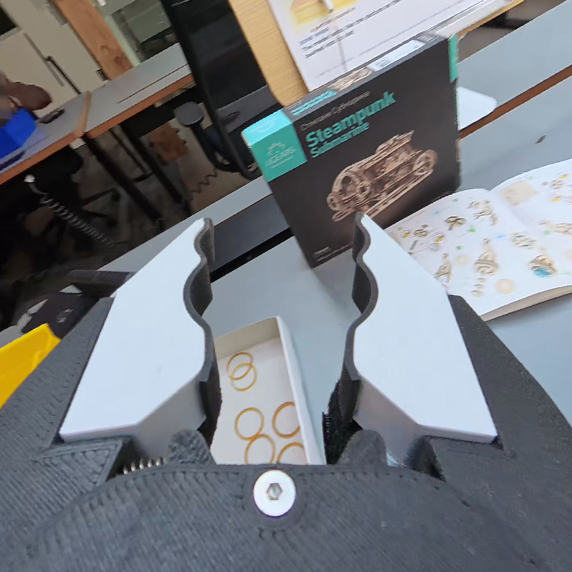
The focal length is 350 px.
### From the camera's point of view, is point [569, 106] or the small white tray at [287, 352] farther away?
point [569, 106]

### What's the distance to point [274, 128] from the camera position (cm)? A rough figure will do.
28 cm

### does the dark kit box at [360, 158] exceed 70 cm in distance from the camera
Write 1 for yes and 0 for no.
0

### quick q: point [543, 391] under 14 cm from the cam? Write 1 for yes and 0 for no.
1

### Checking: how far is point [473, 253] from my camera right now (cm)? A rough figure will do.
32 cm

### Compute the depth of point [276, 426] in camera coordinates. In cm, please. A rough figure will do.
32 cm

